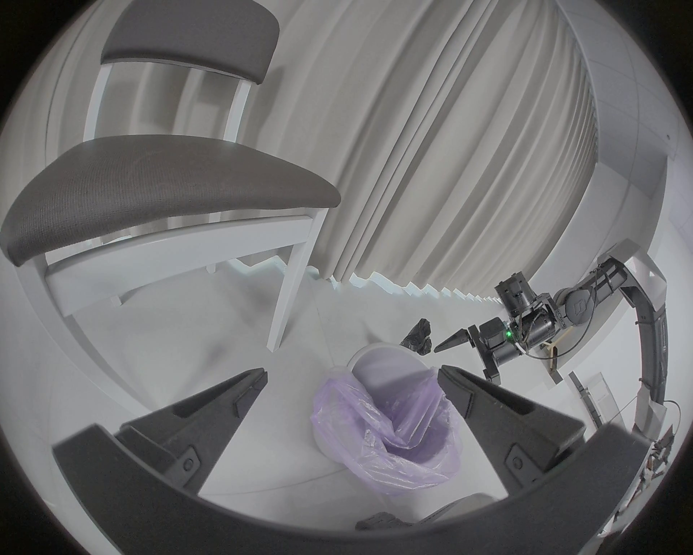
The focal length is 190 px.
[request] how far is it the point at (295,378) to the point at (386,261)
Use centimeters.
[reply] About 74.5 centimeters
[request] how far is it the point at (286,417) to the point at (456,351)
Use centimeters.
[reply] About 86.2 centimeters
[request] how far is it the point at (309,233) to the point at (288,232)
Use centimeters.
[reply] About 4.9 centimeters
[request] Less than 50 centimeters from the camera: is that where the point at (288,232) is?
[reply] Yes
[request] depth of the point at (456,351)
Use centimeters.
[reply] About 84.8 centimeters
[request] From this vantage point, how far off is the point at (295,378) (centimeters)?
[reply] About 45.4 centimeters
